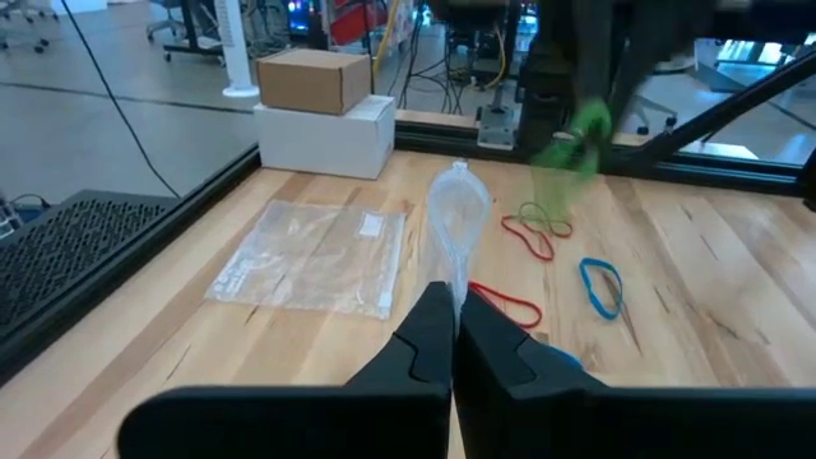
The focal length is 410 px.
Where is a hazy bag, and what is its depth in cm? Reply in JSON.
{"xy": [315, 259], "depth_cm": 39.4}
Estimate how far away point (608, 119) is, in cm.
16.4
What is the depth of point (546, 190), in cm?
52.6
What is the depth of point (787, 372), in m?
0.306
